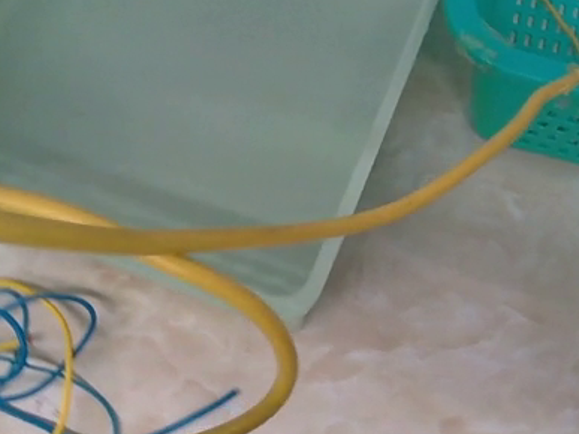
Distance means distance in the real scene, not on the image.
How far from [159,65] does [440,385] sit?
23.7 cm

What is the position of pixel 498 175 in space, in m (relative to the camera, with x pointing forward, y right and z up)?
(0.324, 0.117, 0.023)

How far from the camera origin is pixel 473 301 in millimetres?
295

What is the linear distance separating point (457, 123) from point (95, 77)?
0.208 metres

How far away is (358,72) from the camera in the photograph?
348 mm

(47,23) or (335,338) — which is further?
(47,23)

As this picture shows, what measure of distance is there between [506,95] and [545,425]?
0.519 feet

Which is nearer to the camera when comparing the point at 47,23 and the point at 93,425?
the point at 93,425

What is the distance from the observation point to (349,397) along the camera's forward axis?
276 mm

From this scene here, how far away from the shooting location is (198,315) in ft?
0.966

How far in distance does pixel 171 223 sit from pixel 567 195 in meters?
0.216

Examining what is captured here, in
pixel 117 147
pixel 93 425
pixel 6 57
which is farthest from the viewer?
pixel 6 57

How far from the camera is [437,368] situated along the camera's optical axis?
0.281 metres

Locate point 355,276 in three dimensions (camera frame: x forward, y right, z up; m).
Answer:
(0.301, 0.034, -0.031)

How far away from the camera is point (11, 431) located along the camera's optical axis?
10.76 inches

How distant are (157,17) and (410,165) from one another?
175 millimetres

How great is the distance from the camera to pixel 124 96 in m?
0.345

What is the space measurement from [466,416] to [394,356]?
0.147 ft

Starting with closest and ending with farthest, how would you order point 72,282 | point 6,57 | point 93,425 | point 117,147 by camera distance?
point 93,425 < point 72,282 < point 117,147 < point 6,57

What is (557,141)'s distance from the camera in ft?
0.977

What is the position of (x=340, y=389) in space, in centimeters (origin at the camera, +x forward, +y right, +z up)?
(27.8, 2.5, -8.3)

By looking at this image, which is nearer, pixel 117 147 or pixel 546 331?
pixel 546 331

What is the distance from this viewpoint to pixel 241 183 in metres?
0.321
